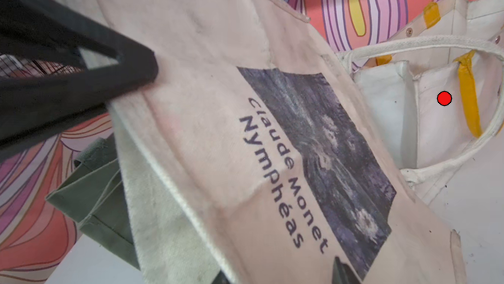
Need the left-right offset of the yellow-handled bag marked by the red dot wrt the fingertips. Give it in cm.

right 22.5 centimetres

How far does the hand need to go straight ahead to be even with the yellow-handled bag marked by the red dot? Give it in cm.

28.5 centimetres

